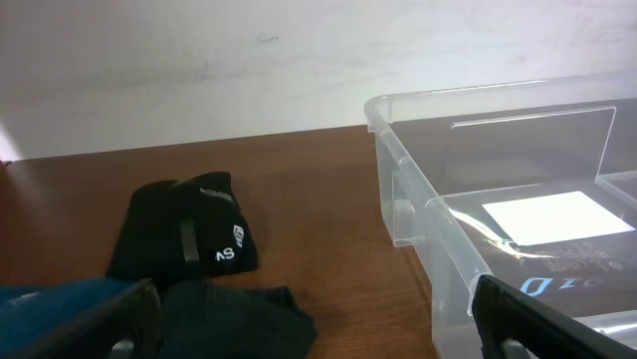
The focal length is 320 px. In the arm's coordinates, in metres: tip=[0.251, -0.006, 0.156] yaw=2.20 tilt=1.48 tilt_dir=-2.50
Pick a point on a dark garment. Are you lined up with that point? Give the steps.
Dark garment: at (184, 240)
Spot straight below the gripper: below the image
Offset right in the image ~ -0.136 m
Offset up in the image ~ 0.165 m
Image right, in the arm's axes = (cos(yaw), sin(yaw)) = (cos(2.20), sin(2.20)) = (-0.589, 0.808)
Image up, in the arm's axes = (-sin(yaw), cos(yaw)) = (-0.808, -0.589)
Move = offset right * image right + offset up * image up = -0.136 * (-0.589, 0.808) + 0.165 * (-0.808, -0.589) = (-0.053, -0.207) m
Goal = tip + move = (0.251, -0.006) + (-0.053, -0.207) = (0.198, -0.213) m
Length of the move = sqrt((-0.053)**2 + (-0.207)**2) = 0.214 m
Lined up (within 0.02 m)? 0.214 >= 0.02, so no
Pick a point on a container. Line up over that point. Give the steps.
Container: at (508, 156)
Spot straight below the gripper: below the image
Offset right in the image ~ 0.217 m
Offset up in the image ~ 0.281 m
Image right, in the arm's axes = (cos(yaw), sin(yaw)) = (cos(2.20), sin(2.20)) = (-0.589, 0.808)
Image up, in the arm's axes = (-sin(yaw), cos(yaw)) = (-0.808, -0.589)
Move = offset right * image right + offset up * image up = 0.217 * (-0.589, 0.808) + 0.281 * (-0.808, -0.589) = (-0.355, 0.010) m
Goal = tip + move = (0.251, -0.006) + (-0.355, 0.010) = (-0.104, 0.004) m
Length of the move = sqrt((-0.355)**2 + 0.010**2) = 0.355 m
Lined up already (within 0.02 m)? 0.355 >= 0.02, so no
